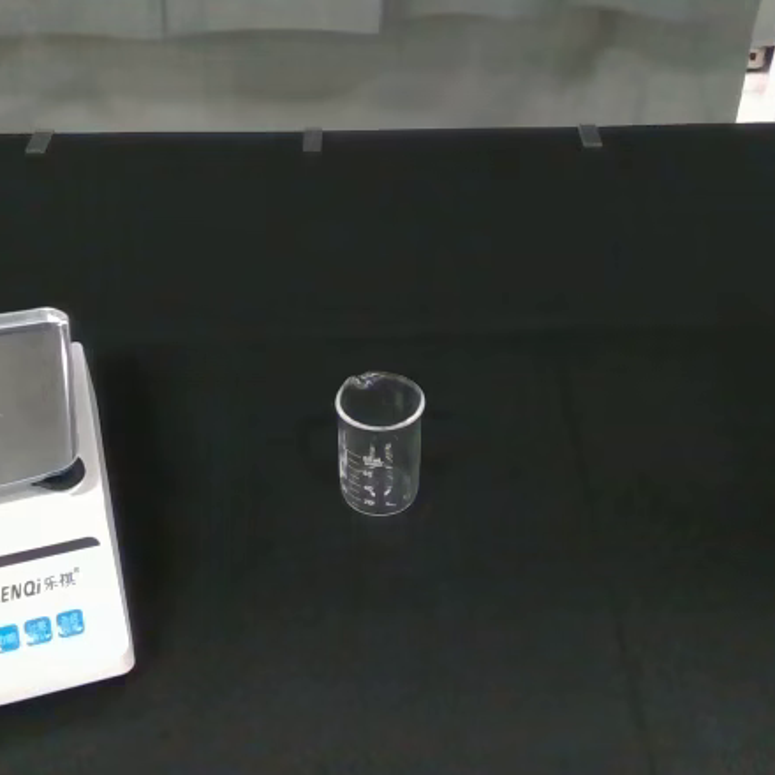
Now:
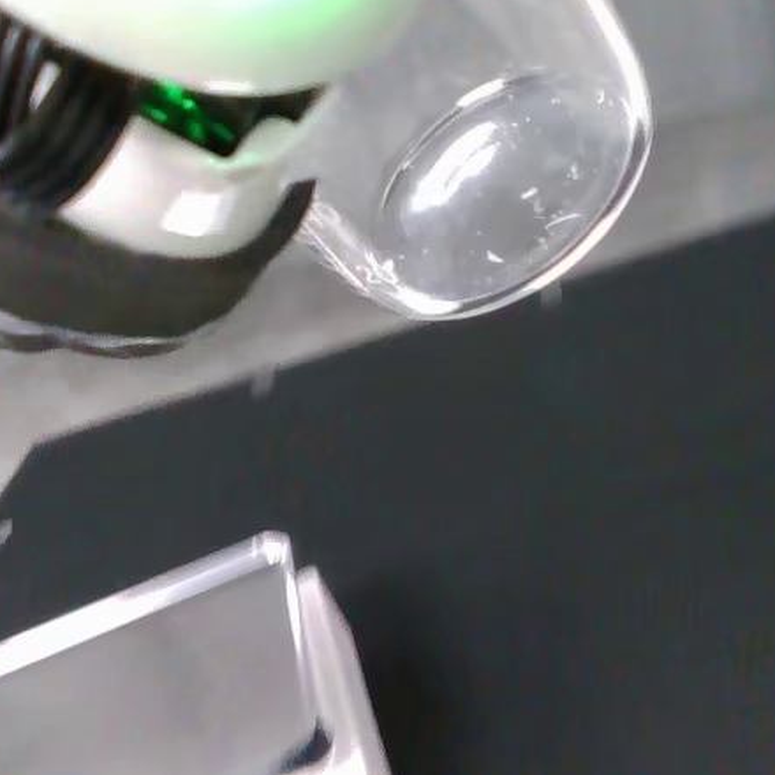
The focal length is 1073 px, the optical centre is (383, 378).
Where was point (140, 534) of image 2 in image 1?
out of view
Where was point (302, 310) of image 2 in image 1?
[78, 75]
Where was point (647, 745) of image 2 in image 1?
[298, 508]
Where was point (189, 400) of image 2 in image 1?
out of view
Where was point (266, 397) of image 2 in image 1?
[41, 158]
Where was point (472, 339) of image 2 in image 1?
[238, 167]
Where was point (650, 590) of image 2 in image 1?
[327, 407]
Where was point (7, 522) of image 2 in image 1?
out of view
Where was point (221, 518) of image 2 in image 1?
out of view
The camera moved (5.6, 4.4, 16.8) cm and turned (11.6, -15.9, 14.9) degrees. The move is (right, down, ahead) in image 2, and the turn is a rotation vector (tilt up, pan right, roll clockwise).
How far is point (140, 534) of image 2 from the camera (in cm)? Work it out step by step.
Match in image 1: out of view, so can't triangulate
Depth by eye ≈ 77.4 cm
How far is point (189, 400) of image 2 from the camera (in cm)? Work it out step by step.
Match in image 1: out of view, so can't triangulate
Depth by eye ≈ 95.0 cm
